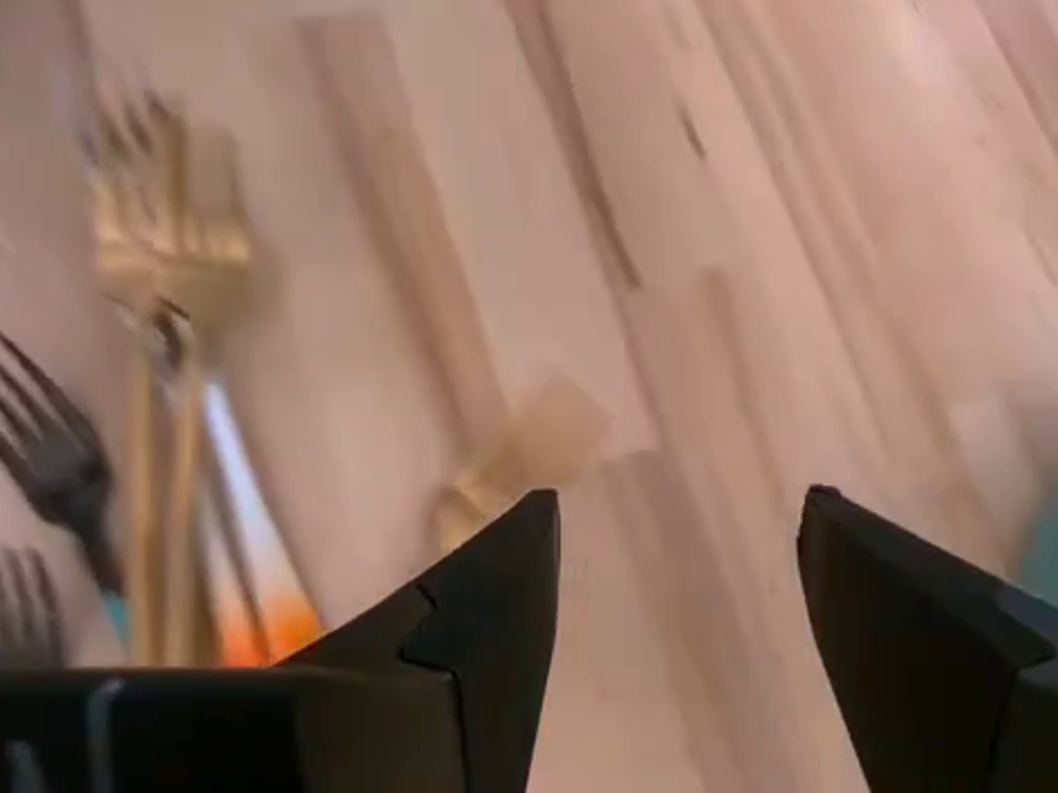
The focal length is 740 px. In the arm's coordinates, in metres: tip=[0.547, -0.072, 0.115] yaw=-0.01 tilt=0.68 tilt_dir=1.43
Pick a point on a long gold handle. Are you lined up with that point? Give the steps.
Long gold handle: at (179, 588)
Going straight down, the gripper lands at: (614, 571)
Error right in the picture ~ -0.121 m
Error up in the picture ~ -0.007 m
Picture right, in the arm's axes = (cos(yaw), sin(yaw)) = (cos(-0.01), sin(-0.01)) = (1.000, -0.010)
Picture up, in the arm's axes = (-sin(yaw), cos(yaw)) = (0.010, 1.000)
Move = error right * picture right + error up * picture up = -0.121 * (1.000, -0.010) + (-0.007) * (0.010, 1.000) = (-0.121, -0.006) m
New position = tip + move = (0.547, -0.072) + (-0.121, -0.006) = (0.426, -0.078) m
Distance to move = sqrt((-0.121)**2 + (-0.006)**2) = 0.121 m
Lined up (within 0.02 m)? 0.121 >= 0.02, so no
